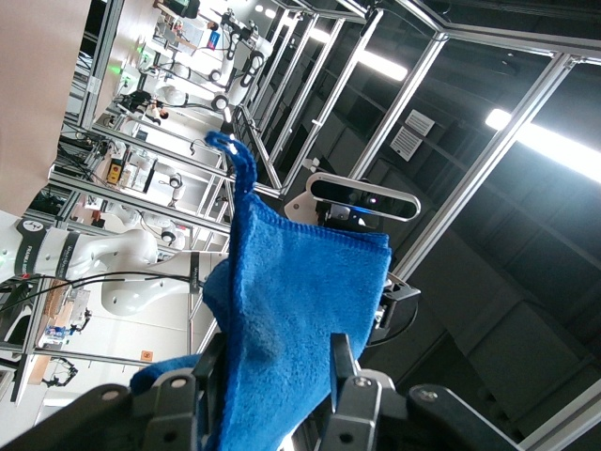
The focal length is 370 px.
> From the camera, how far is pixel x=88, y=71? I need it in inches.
69.5 in.
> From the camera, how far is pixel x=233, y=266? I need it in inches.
5.8 in.
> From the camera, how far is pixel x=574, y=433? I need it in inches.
26.5 in.
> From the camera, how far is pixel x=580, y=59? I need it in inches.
35.4 in.
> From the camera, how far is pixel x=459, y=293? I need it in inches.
102.7 in.
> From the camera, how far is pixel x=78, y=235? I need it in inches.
33.4 in.
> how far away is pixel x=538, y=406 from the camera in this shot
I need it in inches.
78.4 in.
